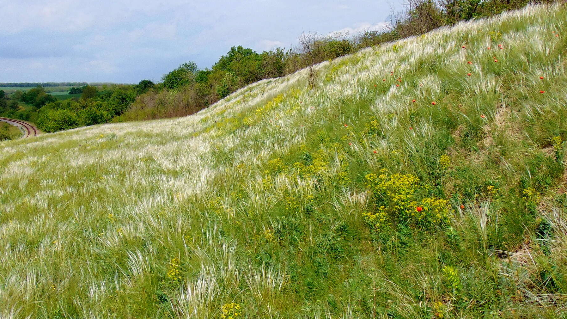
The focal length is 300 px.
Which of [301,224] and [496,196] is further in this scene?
[301,224]

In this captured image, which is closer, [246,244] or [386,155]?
[246,244]

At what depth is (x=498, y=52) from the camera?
14.8 ft

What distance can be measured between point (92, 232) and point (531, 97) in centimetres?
475

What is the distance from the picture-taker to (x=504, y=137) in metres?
2.90

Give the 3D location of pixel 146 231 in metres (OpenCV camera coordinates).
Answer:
(-1.37, 0.71, 2.94)

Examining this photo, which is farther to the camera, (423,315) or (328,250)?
(328,250)

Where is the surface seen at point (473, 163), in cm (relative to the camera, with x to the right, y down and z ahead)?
(170, 3, 284)

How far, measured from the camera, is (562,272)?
1631 mm

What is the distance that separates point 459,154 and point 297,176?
1583 mm

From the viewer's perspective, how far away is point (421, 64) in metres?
5.98

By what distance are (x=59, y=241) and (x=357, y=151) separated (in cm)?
325

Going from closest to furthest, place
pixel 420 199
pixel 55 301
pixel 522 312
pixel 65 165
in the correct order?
pixel 522 312 → pixel 55 301 → pixel 420 199 → pixel 65 165

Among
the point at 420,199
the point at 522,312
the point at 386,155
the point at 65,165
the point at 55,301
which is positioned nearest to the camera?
the point at 522,312

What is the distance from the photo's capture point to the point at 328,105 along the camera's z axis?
6098mm

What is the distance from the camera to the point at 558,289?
5.40ft

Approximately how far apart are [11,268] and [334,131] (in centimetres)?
412

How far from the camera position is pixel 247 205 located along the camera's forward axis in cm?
308

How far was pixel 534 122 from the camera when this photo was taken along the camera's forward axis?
290 centimetres

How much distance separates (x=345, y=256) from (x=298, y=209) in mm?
770

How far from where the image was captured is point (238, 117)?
11.0 m

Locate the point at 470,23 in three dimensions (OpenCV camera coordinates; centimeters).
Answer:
(531, -390, 881)

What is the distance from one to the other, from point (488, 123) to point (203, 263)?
307 cm
